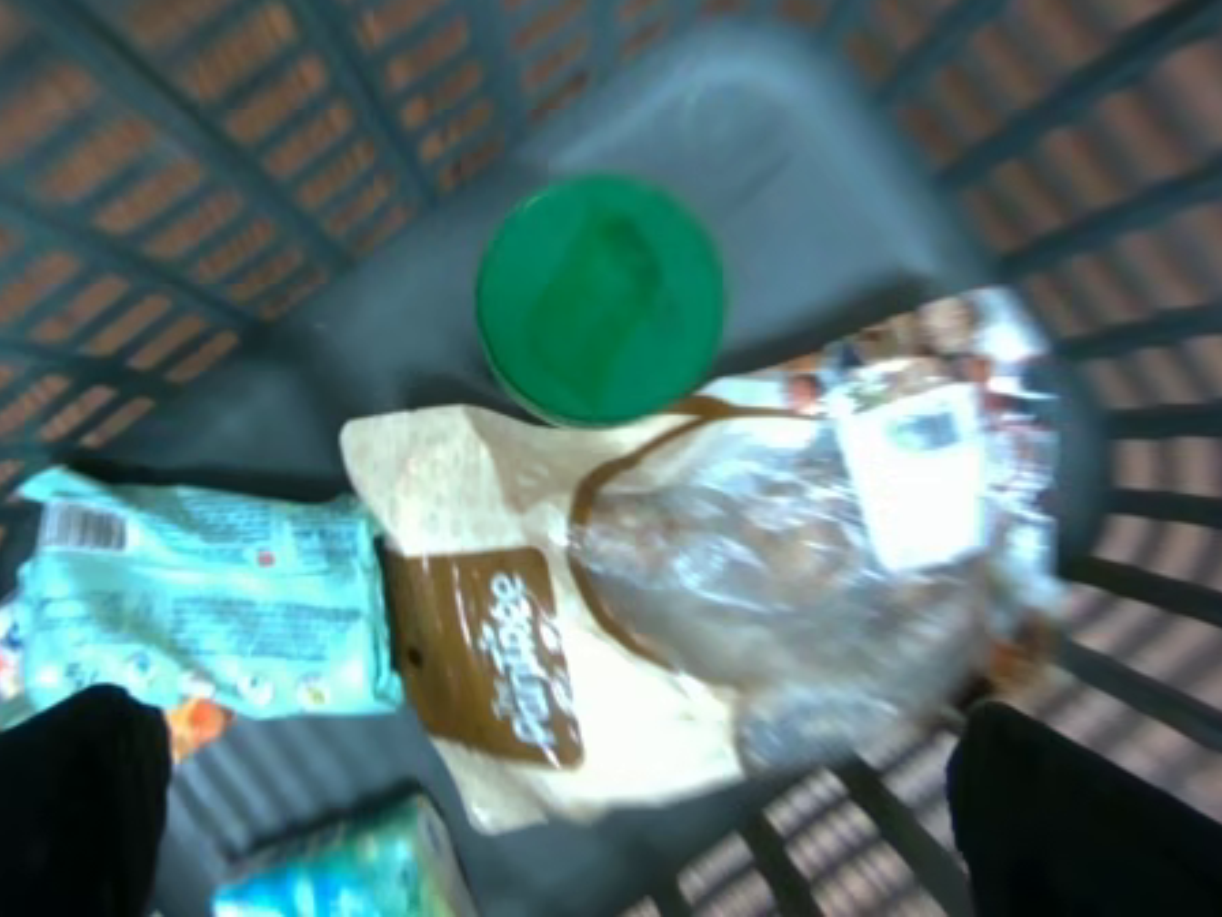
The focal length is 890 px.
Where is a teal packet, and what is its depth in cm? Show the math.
Position in the image: (200, 590)
Endpoints: (21, 586), (383, 601)
Apparent span = √((383 - 21)² + (601 - 586)²) = 362 px
Real span ≈ 11.1 cm
Depth = focal length × real span / apparent span = 890 × 11.1 / 362 = 27.3 cm
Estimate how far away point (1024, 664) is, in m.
0.266
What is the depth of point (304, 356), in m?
0.312
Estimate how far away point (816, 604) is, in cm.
26.5
